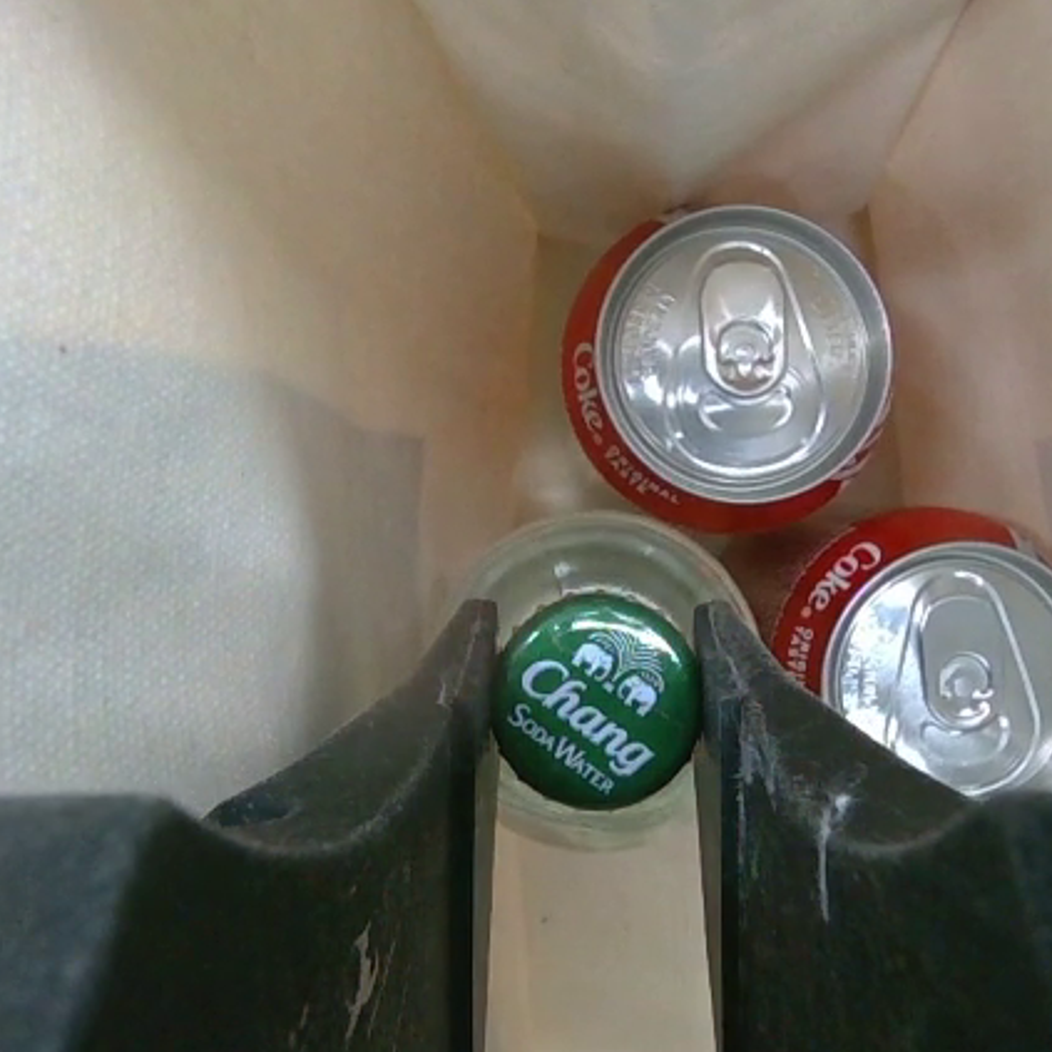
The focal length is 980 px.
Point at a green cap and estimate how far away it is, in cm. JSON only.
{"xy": [600, 695], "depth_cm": 11.5}
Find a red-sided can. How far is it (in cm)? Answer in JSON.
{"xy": [727, 334], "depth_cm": 17.7}
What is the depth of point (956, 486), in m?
0.24
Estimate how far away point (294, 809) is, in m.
0.07
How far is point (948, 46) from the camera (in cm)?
19.6
